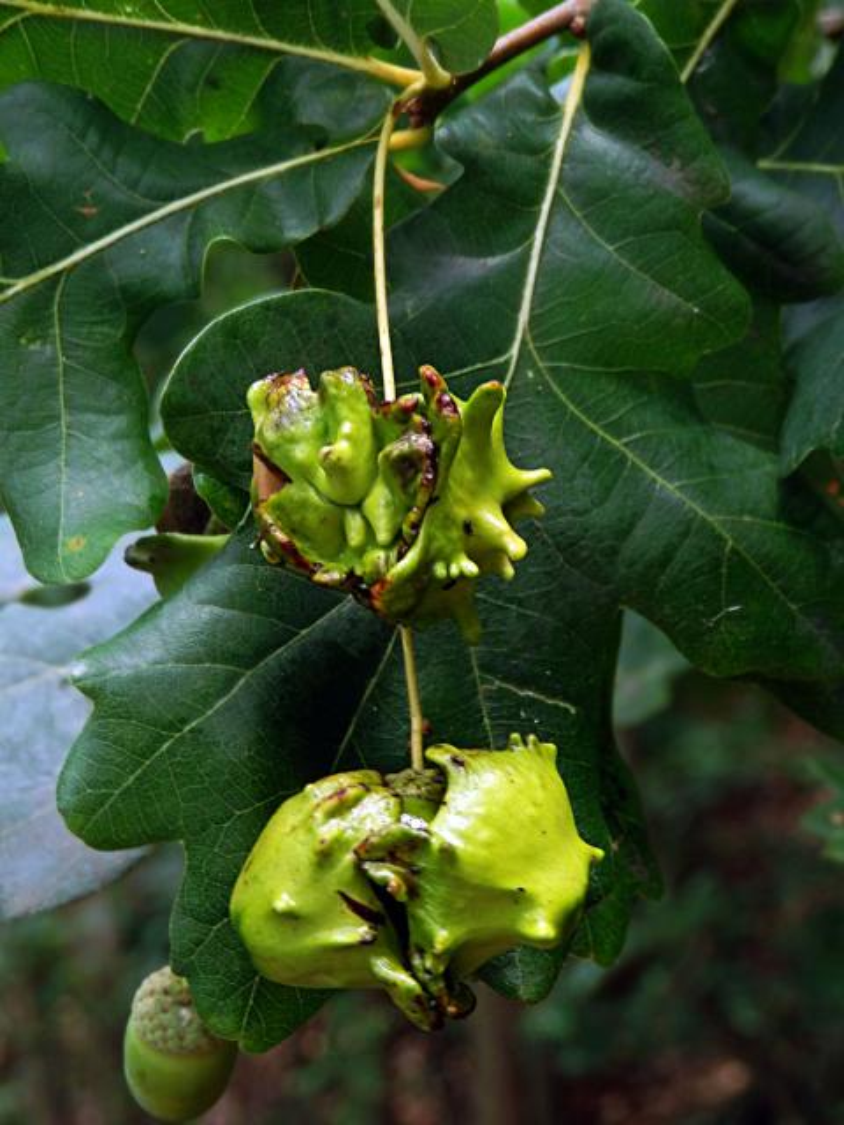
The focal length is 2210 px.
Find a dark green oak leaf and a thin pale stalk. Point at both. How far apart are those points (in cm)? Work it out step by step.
Dark green oak leaf: pixel (329, 712), depth ≈ 23.9 cm
Thin pale stalk: pixel (384, 254), depth ≈ 25.3 cm
Difference in the image plane ≈ 5.2 cm
Depth difference = 25.3 − 23.9 = 1.4 cm
Straight-line distance = √(difference in the image plane² + depth difference²) = √(5.2² + 1.4²) = 5.4 cm
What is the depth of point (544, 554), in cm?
24.8
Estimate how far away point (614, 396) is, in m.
0.254
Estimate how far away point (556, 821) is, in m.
0.210
